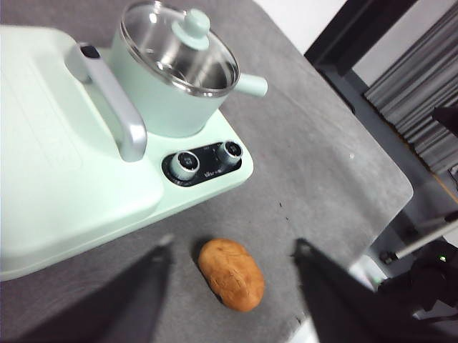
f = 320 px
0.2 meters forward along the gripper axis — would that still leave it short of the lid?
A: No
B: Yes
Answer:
B
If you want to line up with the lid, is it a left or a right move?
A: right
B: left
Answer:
B
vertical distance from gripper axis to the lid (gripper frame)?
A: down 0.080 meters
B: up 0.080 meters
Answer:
B
